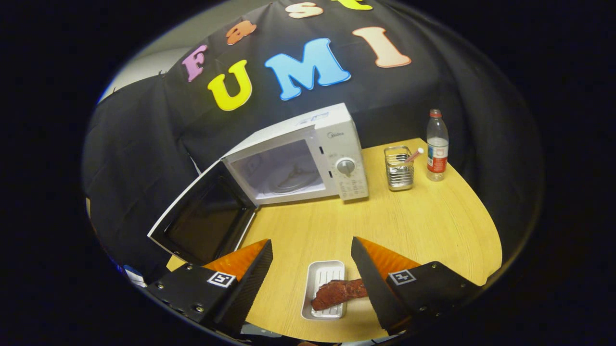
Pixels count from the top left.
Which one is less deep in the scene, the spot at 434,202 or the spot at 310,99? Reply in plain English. The nearer to the camera, of the spot at 434,202 and the spot at 310,99, is the spot at 434,202.
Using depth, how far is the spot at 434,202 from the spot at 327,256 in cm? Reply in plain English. The spot at 434,202 and the spot at 327,256 are 30.1 centimeters apart.
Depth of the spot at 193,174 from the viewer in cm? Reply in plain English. The distance from the camera to the spot at 193,174 is 95.3 centimeters.
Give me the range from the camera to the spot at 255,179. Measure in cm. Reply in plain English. From the viewpoint of this photo, the spot at 255,179 is 56.4 centimeters away.
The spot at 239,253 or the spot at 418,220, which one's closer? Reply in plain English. Of the spot at 418,220 and the spot at 239,253, the shallower in depth is the spot at 239,253.
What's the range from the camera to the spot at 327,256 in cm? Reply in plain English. The depth at the spot at 327,256 is 30.3 centimeters.
